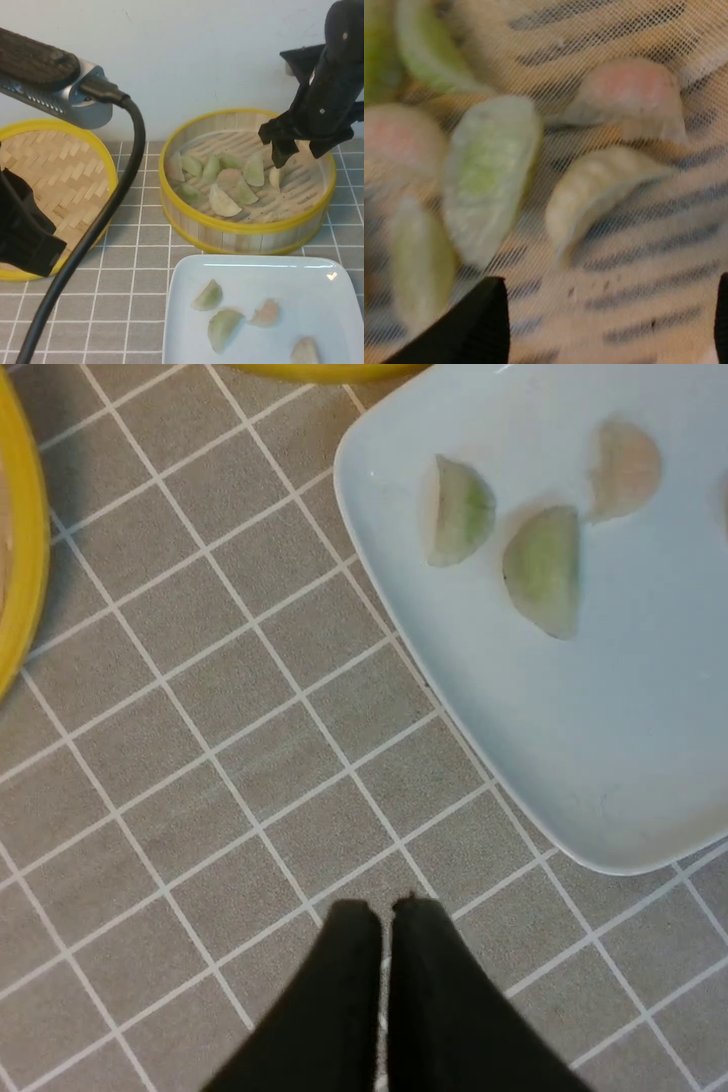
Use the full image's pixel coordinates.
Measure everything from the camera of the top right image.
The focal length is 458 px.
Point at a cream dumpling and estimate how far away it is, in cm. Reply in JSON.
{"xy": [591, 189], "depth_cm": 16.4}
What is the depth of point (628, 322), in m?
0.174
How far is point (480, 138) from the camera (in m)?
0.156
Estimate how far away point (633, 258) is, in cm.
17.4
